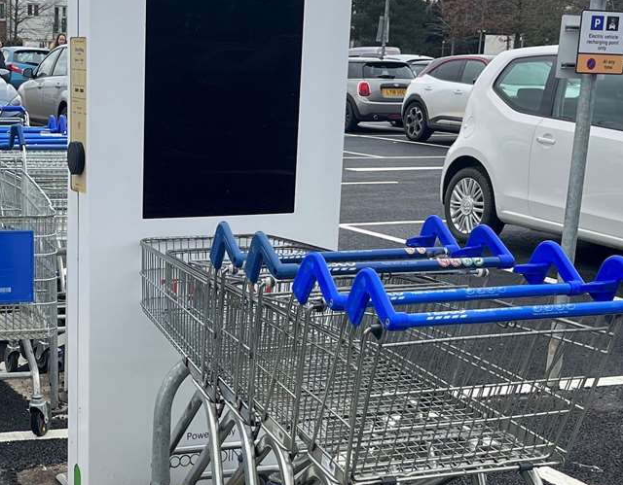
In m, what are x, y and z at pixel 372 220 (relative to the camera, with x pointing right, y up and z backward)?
(0.65, 0.24, -12.27)

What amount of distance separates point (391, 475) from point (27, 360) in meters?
3.20

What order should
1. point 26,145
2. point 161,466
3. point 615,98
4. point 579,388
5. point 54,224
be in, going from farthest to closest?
point 615,98 → point 26,145 → point 54,224 → point 161,466 → point 579,388

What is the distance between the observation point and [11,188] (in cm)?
568

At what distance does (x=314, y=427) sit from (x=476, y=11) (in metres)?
45.5

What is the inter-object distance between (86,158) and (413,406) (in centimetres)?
156

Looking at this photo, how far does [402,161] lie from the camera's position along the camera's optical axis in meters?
18.4

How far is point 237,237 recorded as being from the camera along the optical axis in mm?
4283

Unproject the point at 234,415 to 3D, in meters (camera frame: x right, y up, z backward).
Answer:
(-0.24, -0.53, -3.47)

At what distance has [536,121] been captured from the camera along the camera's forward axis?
9444mm

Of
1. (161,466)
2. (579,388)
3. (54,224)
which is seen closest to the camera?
(579,388)

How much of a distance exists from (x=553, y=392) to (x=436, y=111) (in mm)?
18616

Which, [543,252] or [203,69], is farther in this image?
[203,69]

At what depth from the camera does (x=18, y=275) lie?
16.9ft

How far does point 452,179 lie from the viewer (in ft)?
34.5

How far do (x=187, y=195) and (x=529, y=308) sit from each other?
1.68 metres

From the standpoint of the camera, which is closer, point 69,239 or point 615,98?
point 69,239

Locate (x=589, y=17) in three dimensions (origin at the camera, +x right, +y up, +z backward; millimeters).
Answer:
(1459, 1186, -6123)

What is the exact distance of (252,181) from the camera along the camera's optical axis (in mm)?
4272

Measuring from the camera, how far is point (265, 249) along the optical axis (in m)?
3.13

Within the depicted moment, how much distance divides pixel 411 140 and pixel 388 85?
2207mm

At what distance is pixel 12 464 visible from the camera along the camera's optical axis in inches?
190
